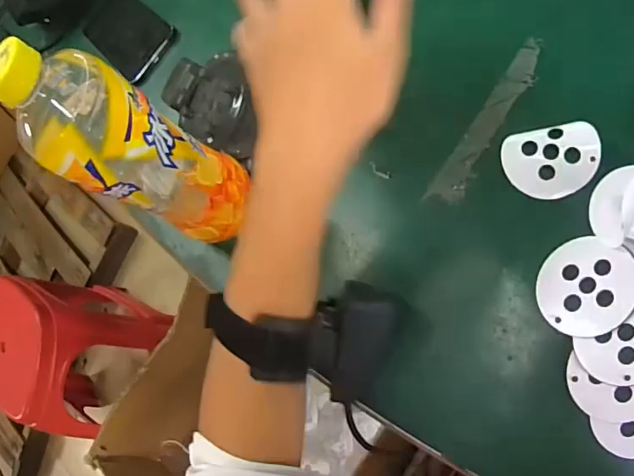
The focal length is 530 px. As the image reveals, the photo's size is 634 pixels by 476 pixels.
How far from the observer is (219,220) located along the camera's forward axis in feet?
1.191

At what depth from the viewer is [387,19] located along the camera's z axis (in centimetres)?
25.4

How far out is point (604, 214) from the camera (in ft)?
0.928

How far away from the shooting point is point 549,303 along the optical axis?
0.938 ft

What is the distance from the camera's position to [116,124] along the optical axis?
254 mm

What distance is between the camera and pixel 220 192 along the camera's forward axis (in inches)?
13.82

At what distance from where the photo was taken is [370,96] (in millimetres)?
244

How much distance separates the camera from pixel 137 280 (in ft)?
4.511

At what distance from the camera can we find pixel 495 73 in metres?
0.337
